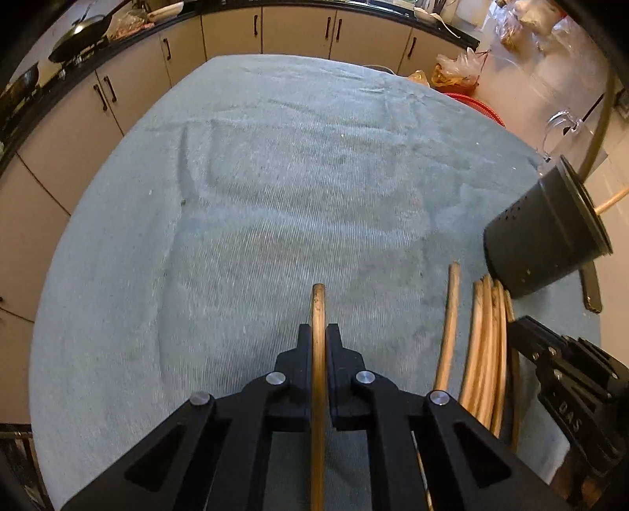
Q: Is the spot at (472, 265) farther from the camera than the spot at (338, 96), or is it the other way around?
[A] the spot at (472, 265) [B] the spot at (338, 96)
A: B
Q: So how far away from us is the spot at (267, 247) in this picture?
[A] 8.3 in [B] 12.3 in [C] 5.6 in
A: C
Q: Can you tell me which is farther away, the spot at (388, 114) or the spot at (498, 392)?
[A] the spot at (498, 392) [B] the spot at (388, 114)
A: B
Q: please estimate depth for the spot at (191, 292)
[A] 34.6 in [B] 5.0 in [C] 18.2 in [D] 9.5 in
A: B
